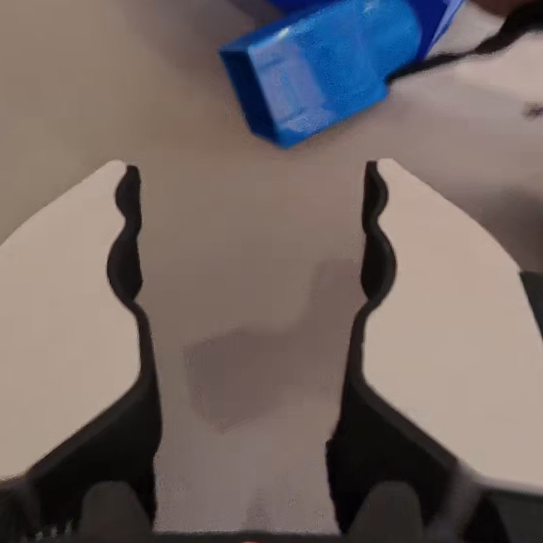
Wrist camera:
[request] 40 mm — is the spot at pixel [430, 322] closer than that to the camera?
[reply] no
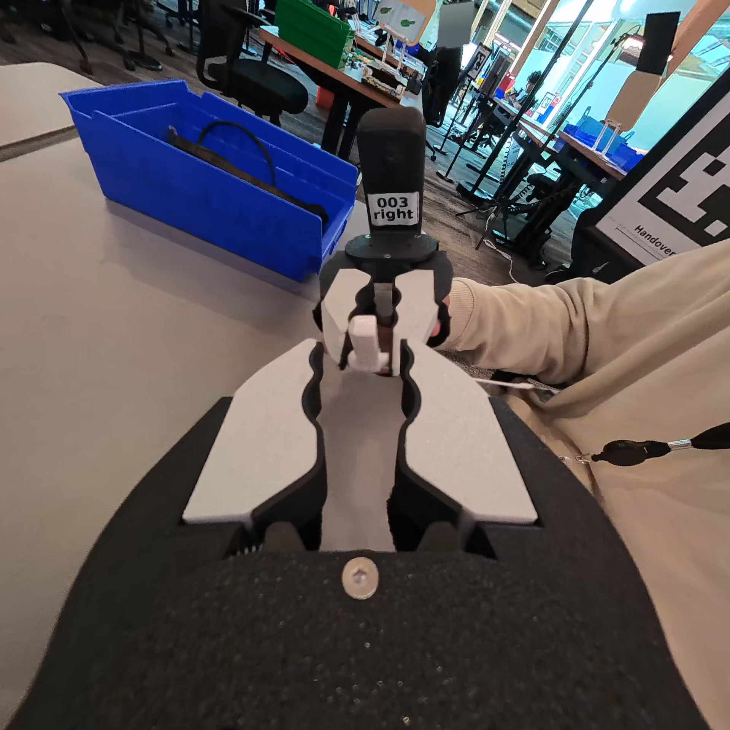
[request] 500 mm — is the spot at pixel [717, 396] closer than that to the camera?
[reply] yes
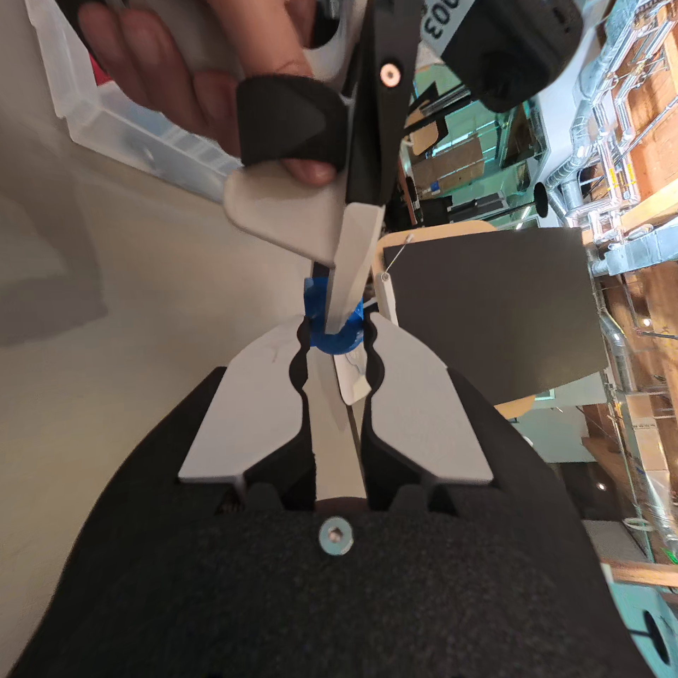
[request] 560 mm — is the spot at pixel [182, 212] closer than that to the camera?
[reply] yes
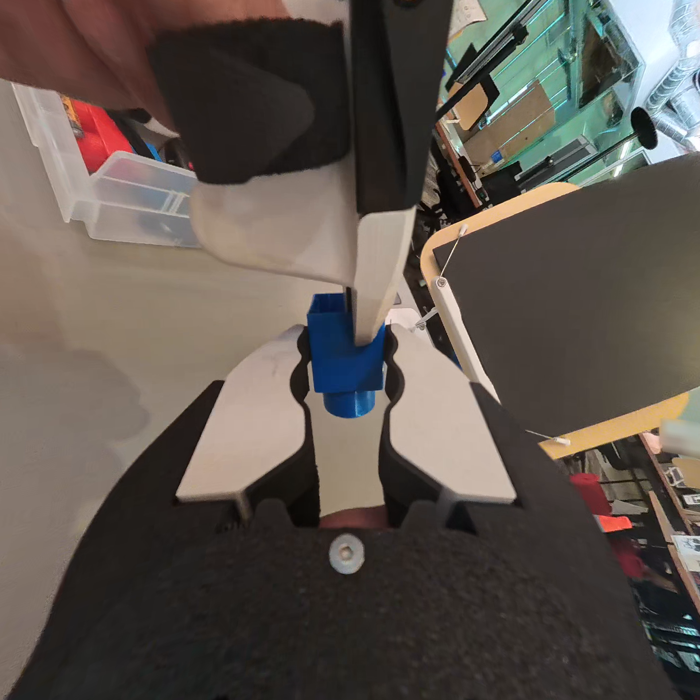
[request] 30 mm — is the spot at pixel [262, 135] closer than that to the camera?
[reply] no
